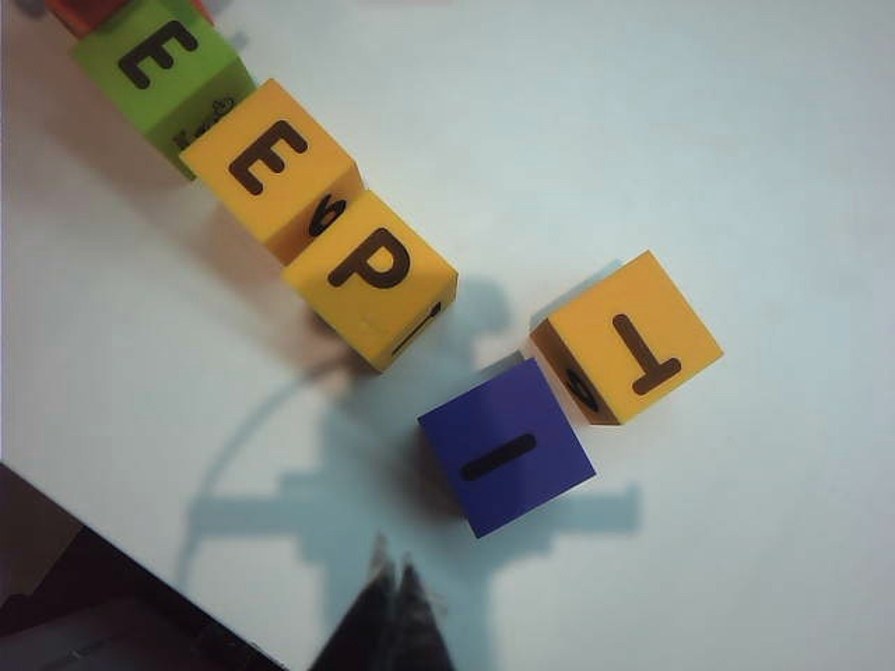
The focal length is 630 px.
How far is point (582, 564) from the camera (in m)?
0.283
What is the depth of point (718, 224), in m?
0.307
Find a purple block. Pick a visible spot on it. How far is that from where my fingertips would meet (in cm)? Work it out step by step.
Where the fingertips would meet: at (396, 580), depth ≈ 9.6 cm
Purple block: at (506, 446), depth ≈ 24.0 cm
Ahead = object depth - fingertip depth = 24.0 - 9.6 = 14.4 cm
Right of the fingertips ≈ 2.8 cm
Down from the fingertips ≈ 0.6 cm
Distance = sqrt(ahead^2 + right^2 + down^2) = sqrt(14.4^2 + 2.8^2 + 0.6^2) = 14.7 cm
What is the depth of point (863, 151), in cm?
31.4
